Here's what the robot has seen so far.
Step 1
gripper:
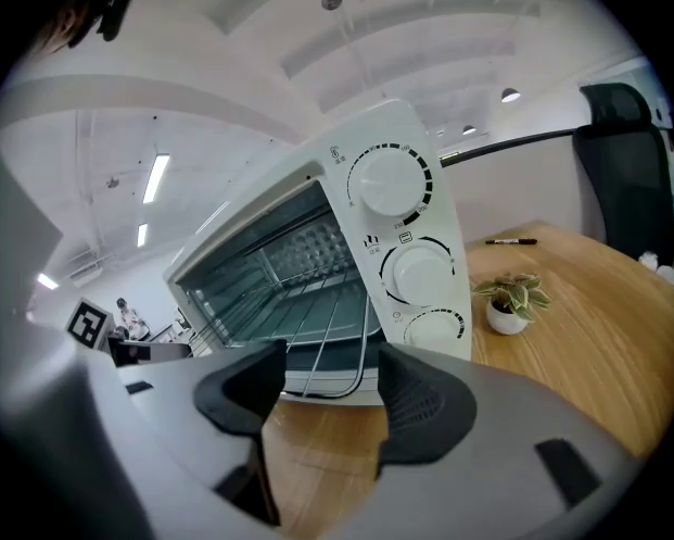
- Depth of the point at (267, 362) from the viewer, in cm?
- Estimated at 7.2 cm.
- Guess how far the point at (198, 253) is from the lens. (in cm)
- About 16.2 cm.
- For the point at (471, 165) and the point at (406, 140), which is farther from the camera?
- The point at (471, 165) is the more distant one.
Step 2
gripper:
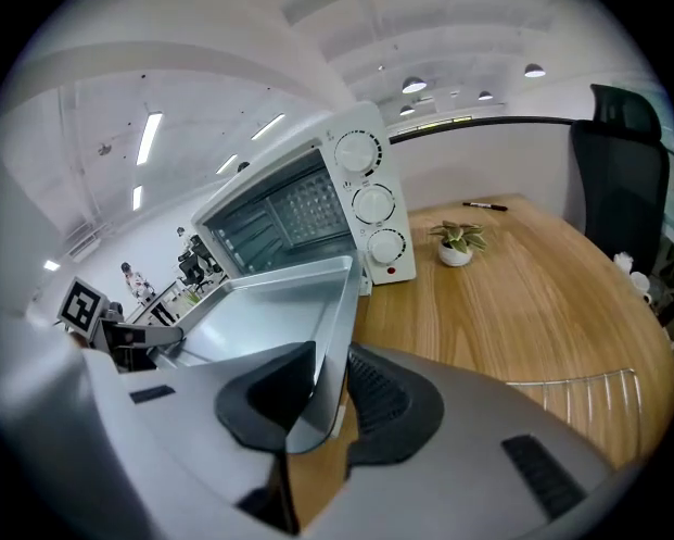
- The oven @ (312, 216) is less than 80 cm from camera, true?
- yes
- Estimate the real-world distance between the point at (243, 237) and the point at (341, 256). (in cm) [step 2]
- roughly 33.0 cm
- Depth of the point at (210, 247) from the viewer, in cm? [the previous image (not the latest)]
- 15.6 cm from the camera.
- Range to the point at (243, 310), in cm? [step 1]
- Close to 34.2 cm.
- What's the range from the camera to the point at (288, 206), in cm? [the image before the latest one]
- It's roughly 13.9 cm from the lens.
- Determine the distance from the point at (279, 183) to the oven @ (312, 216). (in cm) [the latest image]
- Looks like 22.7 cm.
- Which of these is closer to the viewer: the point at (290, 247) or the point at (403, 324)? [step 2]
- The point at (403, 324) is closer to the camera.
